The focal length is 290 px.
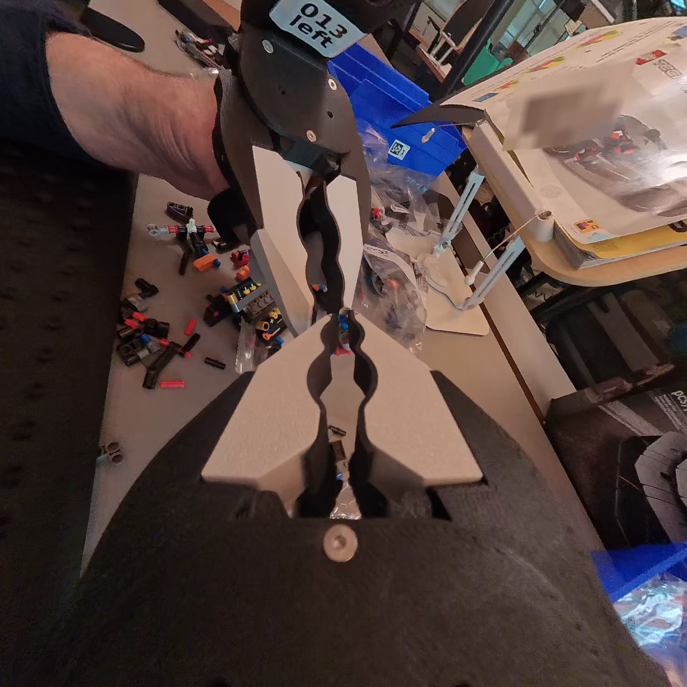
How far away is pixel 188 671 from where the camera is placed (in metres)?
0.037

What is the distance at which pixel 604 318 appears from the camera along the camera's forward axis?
42.41 inches

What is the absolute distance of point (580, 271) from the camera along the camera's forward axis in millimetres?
269

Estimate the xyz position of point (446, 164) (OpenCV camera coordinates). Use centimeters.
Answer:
(23.7, -41.3, 66.5)

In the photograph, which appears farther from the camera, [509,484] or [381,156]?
[381,156]

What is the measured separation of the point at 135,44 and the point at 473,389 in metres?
0.650

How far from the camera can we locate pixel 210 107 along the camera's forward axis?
6.63 inches

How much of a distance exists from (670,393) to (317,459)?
0.442m

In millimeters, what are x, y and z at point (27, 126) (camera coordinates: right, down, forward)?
(-228, -157, 208)

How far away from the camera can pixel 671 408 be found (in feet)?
1.035

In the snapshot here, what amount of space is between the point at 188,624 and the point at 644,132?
1.598 ft

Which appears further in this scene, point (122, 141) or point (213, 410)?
point (122, 141)

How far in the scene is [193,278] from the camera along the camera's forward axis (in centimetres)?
26.5

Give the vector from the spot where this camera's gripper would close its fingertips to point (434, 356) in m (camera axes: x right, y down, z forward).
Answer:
(0.120, 0.032, 0.228)

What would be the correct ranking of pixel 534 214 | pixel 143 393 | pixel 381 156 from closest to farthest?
pixel 143 393 → pixel 534 214 → pixel 381 156

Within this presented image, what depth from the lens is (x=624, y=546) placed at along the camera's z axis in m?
0.339

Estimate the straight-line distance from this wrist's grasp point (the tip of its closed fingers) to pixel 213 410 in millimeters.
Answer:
88

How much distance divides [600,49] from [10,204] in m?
0.709

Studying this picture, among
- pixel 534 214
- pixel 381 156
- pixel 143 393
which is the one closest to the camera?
pixel 143 393

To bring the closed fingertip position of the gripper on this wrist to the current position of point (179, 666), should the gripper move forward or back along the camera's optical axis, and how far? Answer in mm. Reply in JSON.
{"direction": "back", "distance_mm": 115}

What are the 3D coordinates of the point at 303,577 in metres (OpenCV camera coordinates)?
(-0.006, 0.037, 0.045)

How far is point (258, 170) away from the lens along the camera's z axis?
0.140 m

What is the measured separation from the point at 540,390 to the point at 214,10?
0.882 meters

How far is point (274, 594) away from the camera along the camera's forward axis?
43 millimetres

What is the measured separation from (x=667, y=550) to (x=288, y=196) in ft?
1.333

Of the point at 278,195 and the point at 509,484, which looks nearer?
the point at 509,484

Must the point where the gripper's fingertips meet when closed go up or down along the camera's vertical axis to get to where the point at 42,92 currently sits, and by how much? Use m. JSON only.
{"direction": "up", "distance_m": 0.154}
